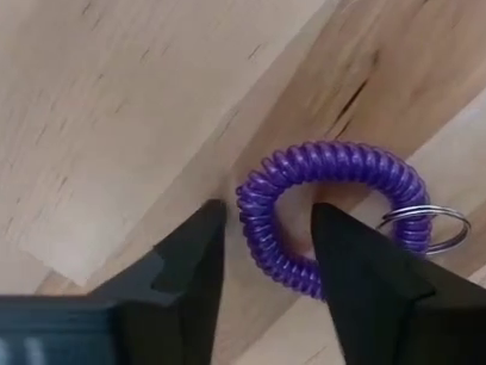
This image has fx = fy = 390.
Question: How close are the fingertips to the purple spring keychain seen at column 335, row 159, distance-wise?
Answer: about 3.1 centimeters

